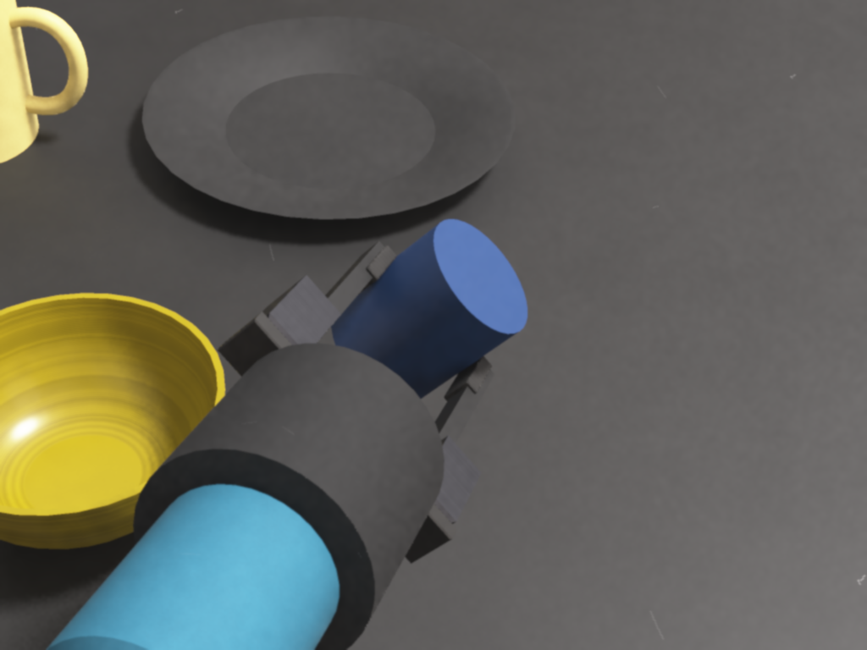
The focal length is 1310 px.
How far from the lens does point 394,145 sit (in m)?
0.751

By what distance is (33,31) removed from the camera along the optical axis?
2.748 ft

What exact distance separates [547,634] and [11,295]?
12.48 inches

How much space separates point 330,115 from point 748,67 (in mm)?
276

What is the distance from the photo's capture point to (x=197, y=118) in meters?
0.753

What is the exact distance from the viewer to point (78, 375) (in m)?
0.580

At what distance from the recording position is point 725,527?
554mm

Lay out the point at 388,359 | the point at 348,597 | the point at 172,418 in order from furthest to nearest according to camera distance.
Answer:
the point at 172,418
the point at 388,359
the point at 348,597

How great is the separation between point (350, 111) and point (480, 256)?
328 mm

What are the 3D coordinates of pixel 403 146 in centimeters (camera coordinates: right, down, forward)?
(-1.7, -10.2, 75.1)

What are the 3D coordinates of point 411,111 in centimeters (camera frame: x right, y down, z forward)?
(-1.3, -12.7, 77.9)

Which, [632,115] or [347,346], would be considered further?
[632,115]

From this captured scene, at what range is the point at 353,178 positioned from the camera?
72.6 cm

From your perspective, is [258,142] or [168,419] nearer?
[168,419]

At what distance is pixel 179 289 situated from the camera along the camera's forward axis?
65.5 cm

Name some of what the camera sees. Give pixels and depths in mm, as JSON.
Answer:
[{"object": "bowl", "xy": [93, 411], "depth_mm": 580}]

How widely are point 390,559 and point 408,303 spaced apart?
12.7 cm

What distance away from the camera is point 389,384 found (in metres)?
0.375
